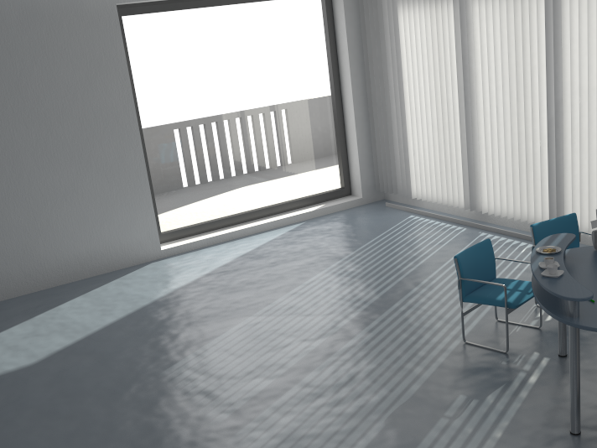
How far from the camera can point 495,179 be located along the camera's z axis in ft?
27.6

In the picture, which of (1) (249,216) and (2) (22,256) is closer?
(2) (22,256)

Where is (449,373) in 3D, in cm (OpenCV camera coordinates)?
(109, 108, 530)

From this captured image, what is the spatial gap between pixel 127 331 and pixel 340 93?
491 cm

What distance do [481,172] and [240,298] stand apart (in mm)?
3217

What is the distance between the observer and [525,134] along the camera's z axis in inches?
308

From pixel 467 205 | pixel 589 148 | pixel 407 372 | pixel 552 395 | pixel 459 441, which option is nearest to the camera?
pixel 459 441

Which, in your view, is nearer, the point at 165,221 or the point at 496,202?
the point at 496,202

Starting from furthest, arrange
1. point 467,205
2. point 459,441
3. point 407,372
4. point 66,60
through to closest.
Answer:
point 467,205
point 66,60
point 407,372
point 459,441

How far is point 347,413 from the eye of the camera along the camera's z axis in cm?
494

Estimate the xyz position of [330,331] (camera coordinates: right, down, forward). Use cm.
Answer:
(27, 92, 629)

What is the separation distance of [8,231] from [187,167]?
232cm

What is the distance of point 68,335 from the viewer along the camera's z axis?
22.8 feet

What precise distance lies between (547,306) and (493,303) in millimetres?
1136

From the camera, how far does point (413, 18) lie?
8947mm

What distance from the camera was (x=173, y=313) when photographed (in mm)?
7184

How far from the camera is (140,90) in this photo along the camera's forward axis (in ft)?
29.4

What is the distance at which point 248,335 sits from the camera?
6.44 m

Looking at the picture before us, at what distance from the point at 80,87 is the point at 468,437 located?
19.2 ft

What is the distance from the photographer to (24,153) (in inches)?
319

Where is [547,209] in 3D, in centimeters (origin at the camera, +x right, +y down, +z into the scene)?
(265, -15, 790)

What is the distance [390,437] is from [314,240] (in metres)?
4.61

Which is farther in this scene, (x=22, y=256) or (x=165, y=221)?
(x=165, y=221)
